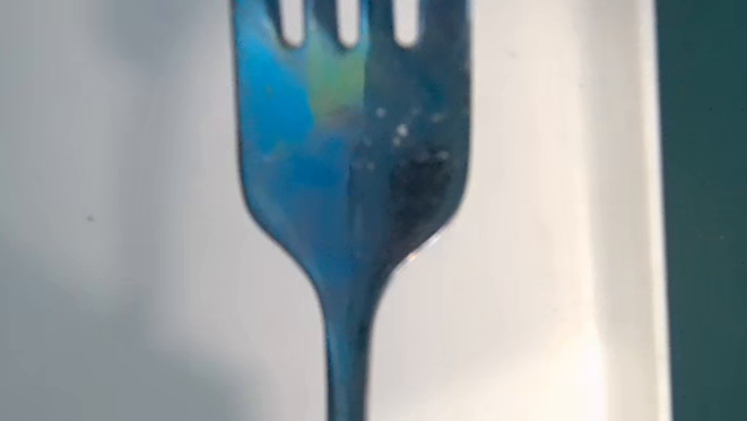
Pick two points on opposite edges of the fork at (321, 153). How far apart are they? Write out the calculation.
Actual size ≈ 2.4 cm
Endpoints: (239, 159), (468, 144)
Apparent size = sqrt((468 - 239)^2 + (159 - 144)^2) = 229 px
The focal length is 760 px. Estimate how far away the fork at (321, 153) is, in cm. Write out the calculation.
Distance from the camera = focal length * actual size / apparent size = 760 * 2.4 / 229 = 8.0 cm
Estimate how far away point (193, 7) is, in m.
0.105
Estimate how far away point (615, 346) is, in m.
0.156
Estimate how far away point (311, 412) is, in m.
0.125
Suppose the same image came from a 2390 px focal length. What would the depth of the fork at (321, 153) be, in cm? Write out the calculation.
Distance from the camera = focal length * actual size / apparent size = 2390 * 2.4 / 229 = 25.0 cm
